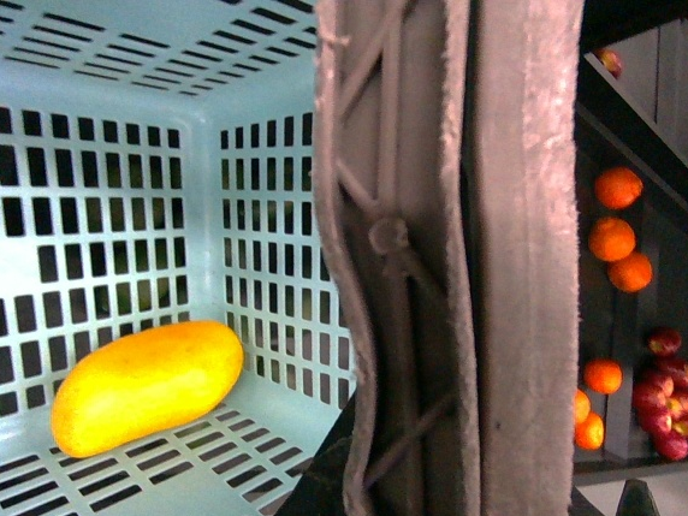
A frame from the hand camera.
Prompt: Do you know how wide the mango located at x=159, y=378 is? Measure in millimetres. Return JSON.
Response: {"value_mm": 58}

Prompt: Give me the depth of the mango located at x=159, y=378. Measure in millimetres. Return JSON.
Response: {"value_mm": 274}

